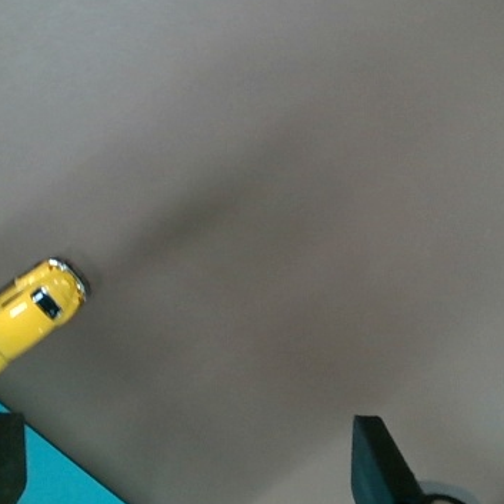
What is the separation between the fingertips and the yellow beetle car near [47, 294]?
257 millimetres

